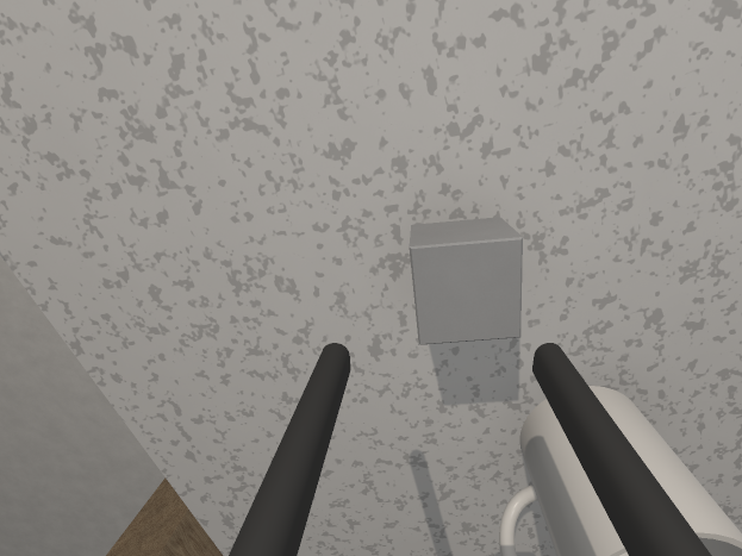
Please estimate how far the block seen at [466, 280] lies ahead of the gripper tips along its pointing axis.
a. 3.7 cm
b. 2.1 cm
a.
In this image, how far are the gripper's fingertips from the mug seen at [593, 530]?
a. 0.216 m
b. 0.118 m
b.
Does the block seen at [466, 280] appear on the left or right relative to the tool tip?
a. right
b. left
a.
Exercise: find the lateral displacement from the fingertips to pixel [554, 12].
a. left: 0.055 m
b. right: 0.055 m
b.
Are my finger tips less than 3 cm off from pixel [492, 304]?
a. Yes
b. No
b.
